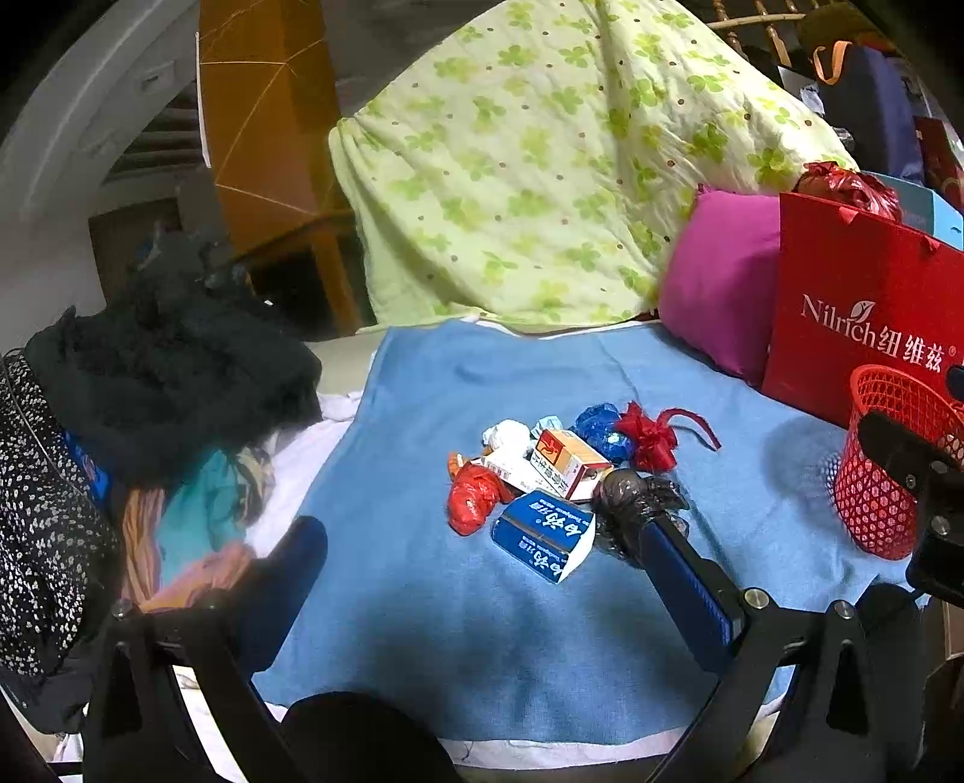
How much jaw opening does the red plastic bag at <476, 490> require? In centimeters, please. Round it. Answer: 7 cm.
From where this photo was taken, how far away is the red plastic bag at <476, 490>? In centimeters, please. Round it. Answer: 40 cm.
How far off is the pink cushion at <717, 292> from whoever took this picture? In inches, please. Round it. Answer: 21 in.
